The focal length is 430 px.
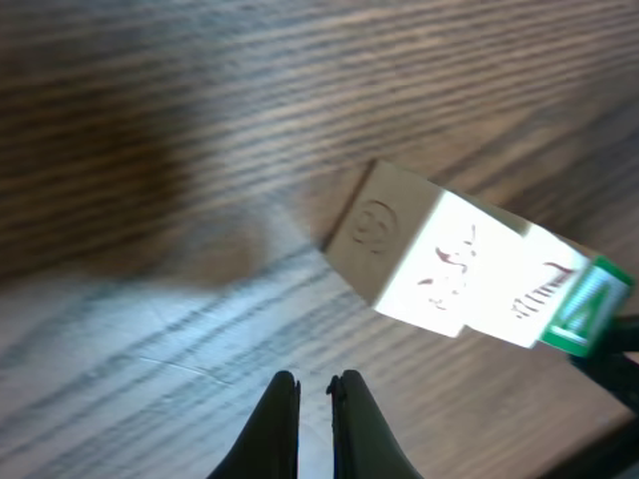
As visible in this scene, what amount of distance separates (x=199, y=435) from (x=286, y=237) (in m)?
0.07

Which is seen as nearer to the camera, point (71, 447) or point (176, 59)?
point (176, 59)

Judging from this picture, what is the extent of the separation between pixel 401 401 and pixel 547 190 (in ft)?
0.30

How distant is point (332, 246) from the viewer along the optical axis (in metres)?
0.12

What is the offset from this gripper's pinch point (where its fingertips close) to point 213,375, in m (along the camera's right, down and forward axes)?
(-0.027, 0.005, 0.026)

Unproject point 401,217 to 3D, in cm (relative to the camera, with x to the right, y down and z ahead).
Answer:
(1.9, -0.5, 9.9)

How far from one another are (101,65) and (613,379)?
0.544 ft

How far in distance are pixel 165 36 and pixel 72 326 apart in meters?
0.07

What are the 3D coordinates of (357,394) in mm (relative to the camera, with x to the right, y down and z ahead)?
(7, 28, 79)

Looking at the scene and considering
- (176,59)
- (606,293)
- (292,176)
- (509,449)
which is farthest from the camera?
(509,449)

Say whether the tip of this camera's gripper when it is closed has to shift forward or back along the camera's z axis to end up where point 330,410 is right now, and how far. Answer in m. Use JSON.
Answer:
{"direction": "back", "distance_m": 0.022}

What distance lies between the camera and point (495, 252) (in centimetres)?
10.1

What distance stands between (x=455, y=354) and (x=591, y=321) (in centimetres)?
4.8

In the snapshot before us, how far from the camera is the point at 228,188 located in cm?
10.1

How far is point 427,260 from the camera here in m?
0.09

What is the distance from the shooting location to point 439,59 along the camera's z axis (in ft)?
0.36

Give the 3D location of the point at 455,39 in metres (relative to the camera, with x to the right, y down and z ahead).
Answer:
(0.035, -0.051, 0.110)

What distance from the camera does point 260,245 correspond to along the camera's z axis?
0.11 metres

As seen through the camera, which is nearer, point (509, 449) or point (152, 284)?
point (152, 284)

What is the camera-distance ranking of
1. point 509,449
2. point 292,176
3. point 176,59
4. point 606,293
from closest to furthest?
point 176,59 → point 292,176 → point 606,293 → point 509,449

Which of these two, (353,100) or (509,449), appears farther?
(509,449)

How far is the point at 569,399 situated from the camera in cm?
21.5

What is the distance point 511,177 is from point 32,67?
0.13 m

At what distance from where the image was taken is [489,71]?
0.386 feet

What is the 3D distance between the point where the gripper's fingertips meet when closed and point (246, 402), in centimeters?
4.3

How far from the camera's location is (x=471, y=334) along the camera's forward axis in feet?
0.53

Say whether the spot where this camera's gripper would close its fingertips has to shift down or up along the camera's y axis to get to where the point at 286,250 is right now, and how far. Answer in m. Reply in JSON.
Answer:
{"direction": "up", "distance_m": 0.031}
